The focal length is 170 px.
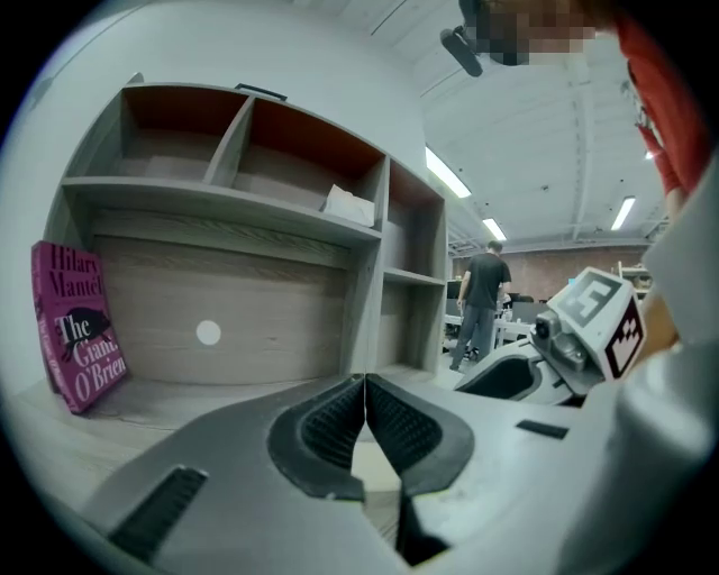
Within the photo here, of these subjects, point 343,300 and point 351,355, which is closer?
point 351,355

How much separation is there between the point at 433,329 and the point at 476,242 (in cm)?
405.5

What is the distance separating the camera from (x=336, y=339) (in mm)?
413

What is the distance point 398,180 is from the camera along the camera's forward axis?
417 millimetres

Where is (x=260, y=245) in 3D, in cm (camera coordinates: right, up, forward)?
(-20.1, 8.5, 30.5)

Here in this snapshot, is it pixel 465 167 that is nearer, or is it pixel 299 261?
pixel 299 261

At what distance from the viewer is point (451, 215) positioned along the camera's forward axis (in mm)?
3002

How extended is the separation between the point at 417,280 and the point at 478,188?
2906 mm

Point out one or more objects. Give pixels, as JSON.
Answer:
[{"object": "person", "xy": [485, 304]}]

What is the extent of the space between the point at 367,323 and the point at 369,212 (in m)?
0.22

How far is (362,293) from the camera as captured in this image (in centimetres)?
36.5

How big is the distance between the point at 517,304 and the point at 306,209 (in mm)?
2204

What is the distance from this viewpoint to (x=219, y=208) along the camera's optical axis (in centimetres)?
20.7

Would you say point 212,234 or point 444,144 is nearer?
point 212,234

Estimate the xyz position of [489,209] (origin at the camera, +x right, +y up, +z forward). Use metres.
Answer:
(2.423, 1.473, 2.561)

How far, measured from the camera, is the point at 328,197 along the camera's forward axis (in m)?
0.28

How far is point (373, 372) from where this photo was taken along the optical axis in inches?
12.65

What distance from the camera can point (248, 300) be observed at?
0.31 metres
